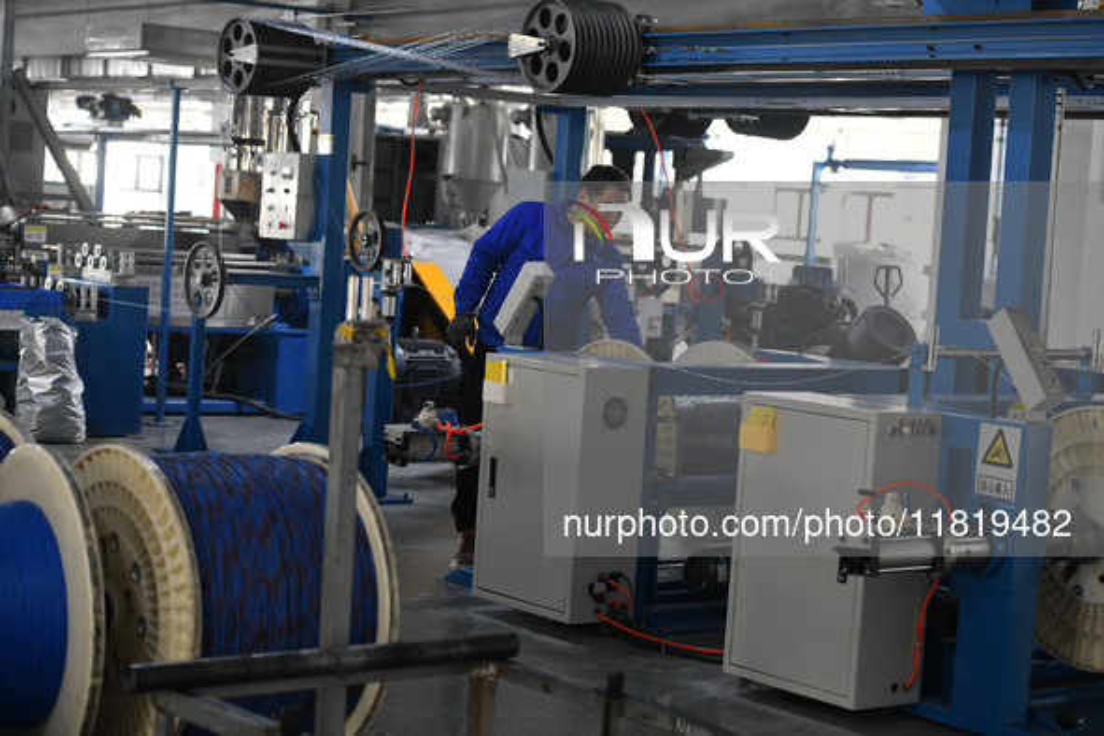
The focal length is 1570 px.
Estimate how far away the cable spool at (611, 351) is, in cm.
668.0
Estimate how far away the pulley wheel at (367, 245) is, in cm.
914.1
